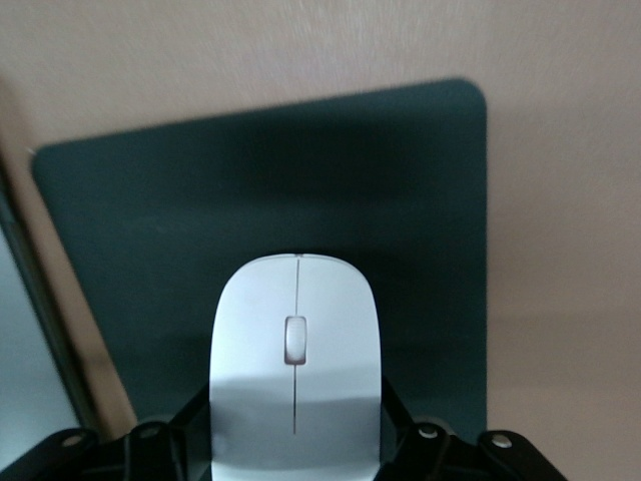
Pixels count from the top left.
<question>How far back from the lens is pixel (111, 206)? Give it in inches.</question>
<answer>5.7 inches</answer>
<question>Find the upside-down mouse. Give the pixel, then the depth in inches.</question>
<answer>No upside-down mouse visible</answer>
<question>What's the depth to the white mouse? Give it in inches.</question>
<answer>5.2 inches</answer>
